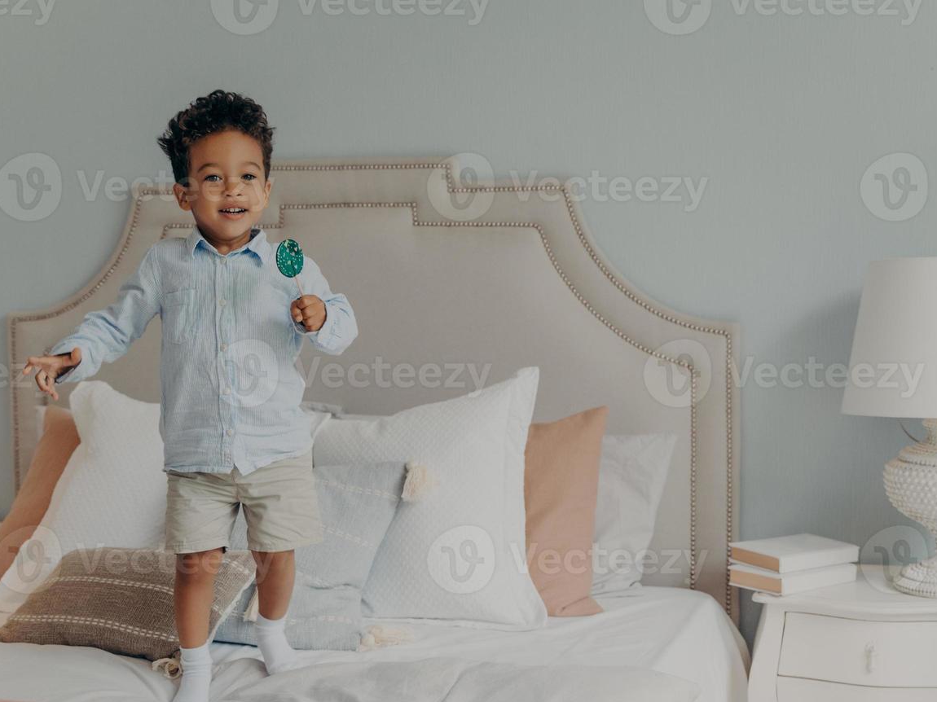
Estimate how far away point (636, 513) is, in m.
2.36
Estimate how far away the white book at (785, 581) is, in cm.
212.7
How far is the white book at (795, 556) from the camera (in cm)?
216.2
